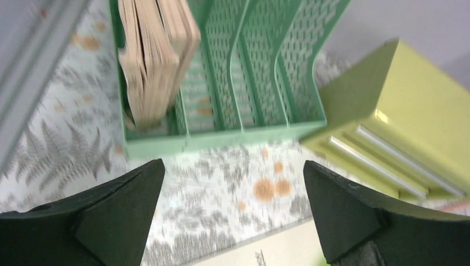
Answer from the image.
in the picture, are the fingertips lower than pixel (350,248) No
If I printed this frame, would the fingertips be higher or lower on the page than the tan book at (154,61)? Lower
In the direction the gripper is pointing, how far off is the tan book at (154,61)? 109 millimetres
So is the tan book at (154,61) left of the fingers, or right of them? Left
